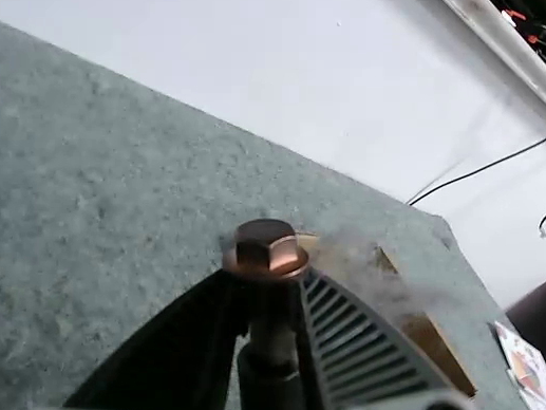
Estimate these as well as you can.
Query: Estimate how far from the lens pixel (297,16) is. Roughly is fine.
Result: About 47 cm
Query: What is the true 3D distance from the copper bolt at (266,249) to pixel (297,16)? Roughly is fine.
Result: About 41 cm
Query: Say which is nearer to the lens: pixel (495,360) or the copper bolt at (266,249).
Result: The copper bolt at (266,249)
